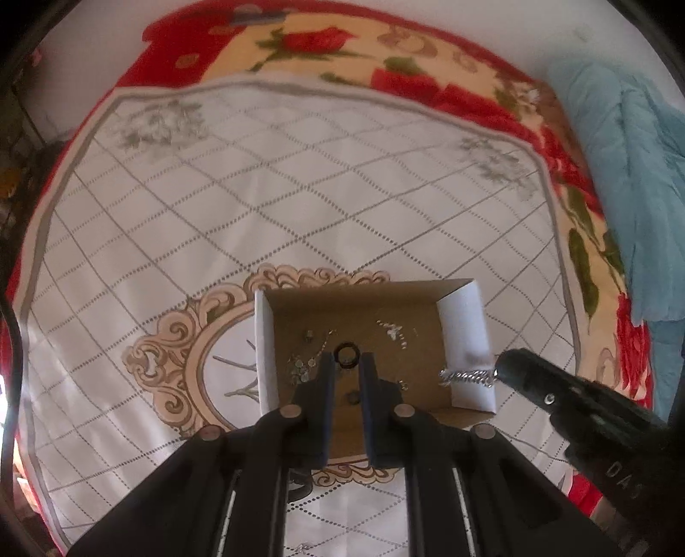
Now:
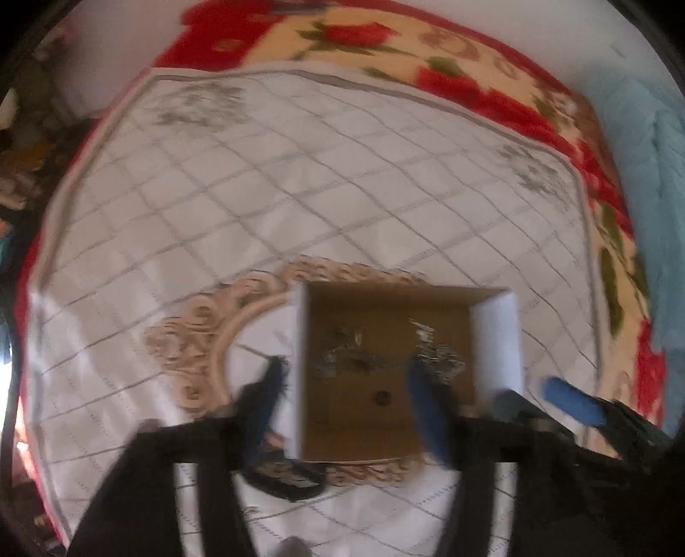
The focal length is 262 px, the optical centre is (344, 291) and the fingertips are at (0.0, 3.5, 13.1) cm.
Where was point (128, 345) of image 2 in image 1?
[110, 366]
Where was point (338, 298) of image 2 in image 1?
[301, 304]
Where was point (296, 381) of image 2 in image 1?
[266, 387]
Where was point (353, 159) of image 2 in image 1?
[311, 166]
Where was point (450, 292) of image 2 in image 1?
[413, 287]
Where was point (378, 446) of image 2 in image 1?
[353, 443]
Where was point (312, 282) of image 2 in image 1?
[273, 291]
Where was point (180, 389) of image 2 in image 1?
[162, 404]
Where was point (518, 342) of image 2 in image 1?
[485, 331]
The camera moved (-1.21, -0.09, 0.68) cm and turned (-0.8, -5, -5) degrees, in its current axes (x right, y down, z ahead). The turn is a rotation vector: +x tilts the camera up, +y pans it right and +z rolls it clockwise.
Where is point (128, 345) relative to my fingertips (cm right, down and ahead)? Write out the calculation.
Match in image 1: (110, 366)
Lens distortion: too large to triangulate
Depth by eye ≈ 19.3 cm
Right of the camera ≈ -21.7 cm
Down from the camera ≈ 5.4 cm
Offset = (right, down, depth) − fingertips = (-21.7, 5.4, 19.3) − (0.0, 3.5, 13.1) = (-21.7, 1.9, 6.2) cm
Between the fingers? no
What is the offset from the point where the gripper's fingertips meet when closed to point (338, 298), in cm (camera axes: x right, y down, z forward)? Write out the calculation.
Match in image 1: (301, 304)
Lens distortion: small
Corrected for the turn = (301, 304) rotated by (0.8, 5, 5) degrees = (323, 297)
Shift in x = 323 − 338 = -15 px
Pixels from centre = 323 − 344 = -21 px
Depth = (focal length × move right − pixels from centre × move ahead) ÷ shift = (262 × (-1.21) − (-21) × 0.68) ÷ (-15) = (-317.02 − (-14.28)) ÷ (-15) = -302.74 ÷ (-15) = 20.2 cm
Right of the camera = (x − centre x) × depth ÷ focal length = (338 − 344) × 20.2 ÷ 262 = -0.5 cm
Down from the camera = (y − centre y) × depth ÷ focal length = (298 − 291) × 20.2 ÷ 262 = 0.5 cm
Offset = (right, down, depth) − fingertips = (-0.5, 0.5, 20.2) − (0.0, 3.5, 13.1) = (-0.5, -3.0, 7.1) cm
Between the fingers? no
